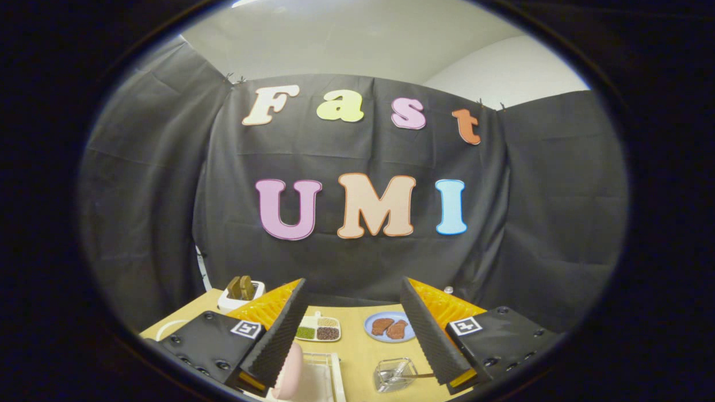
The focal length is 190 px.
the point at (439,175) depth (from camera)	86.4 cm
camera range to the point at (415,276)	80.2 cm
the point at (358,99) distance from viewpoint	83.4 cm
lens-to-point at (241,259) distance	74.0 cm
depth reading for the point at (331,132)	81.3 cm
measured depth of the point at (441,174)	86.5 cm
